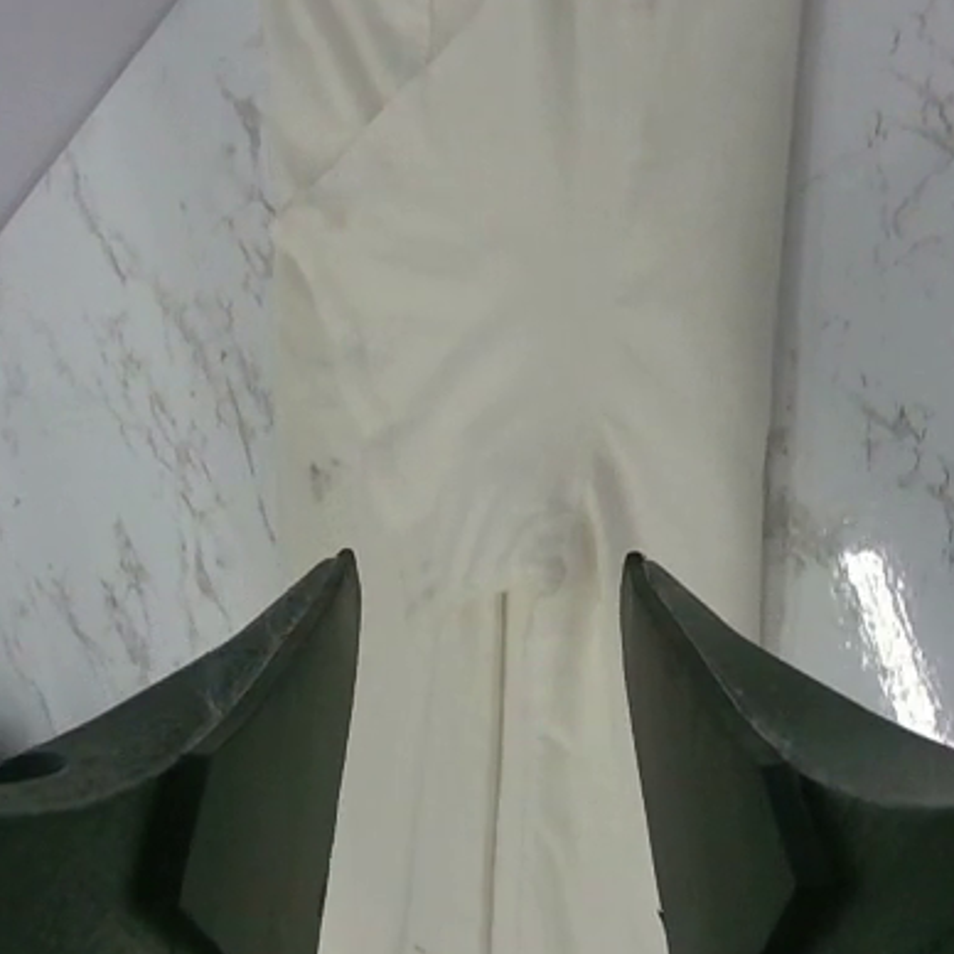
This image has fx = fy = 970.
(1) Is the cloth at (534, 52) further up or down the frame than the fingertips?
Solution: up
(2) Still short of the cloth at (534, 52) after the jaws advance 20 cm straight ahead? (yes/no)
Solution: yes
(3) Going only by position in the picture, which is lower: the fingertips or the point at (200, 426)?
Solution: the fingertips
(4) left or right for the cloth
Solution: right
